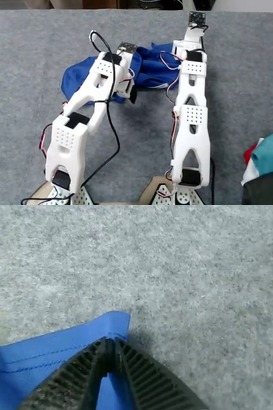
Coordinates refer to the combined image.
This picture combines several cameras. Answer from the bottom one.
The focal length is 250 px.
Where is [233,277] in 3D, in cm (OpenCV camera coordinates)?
(5.9, -1.8, 15.7)

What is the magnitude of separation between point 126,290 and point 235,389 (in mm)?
82

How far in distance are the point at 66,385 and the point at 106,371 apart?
0.098 feet

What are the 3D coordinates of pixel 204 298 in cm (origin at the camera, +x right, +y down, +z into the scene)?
(4.1, -0.5, 15.3)

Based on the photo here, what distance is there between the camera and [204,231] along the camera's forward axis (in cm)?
16.9

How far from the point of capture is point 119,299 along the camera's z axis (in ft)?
0.506

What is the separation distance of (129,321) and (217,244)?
8.0 cm

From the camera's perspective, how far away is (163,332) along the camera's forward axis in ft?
0.479

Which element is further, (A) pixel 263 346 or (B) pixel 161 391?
(A) pixel 263 346

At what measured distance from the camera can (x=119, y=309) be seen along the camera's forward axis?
0.152 meters

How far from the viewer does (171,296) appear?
154mm

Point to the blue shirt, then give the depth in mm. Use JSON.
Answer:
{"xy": [23, 357], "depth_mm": 137}

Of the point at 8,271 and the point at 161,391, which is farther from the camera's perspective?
the point at 8,271

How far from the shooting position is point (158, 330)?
146 mm

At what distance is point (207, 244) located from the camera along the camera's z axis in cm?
16.6

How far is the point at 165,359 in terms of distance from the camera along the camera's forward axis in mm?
141

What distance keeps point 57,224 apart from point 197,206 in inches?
3.83
